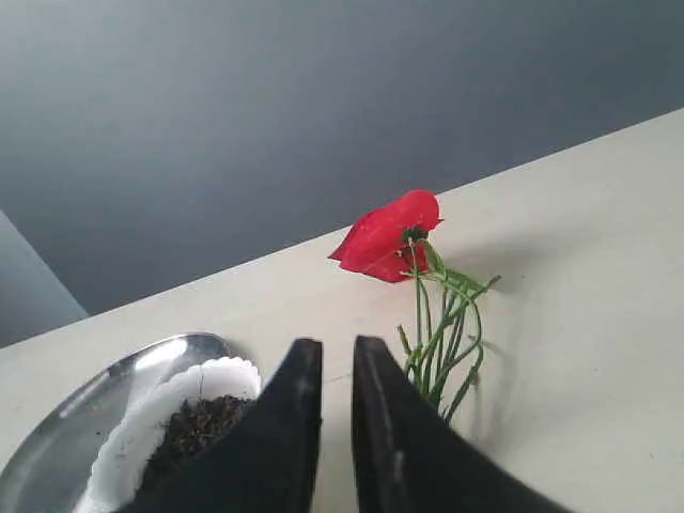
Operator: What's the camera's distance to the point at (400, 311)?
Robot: 49.4 centimeters
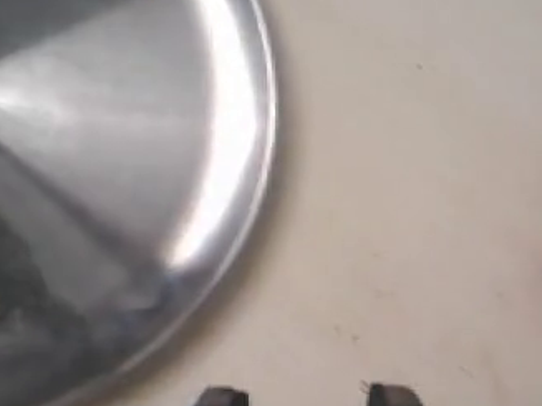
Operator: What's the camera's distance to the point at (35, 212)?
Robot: 31.7 centimeters
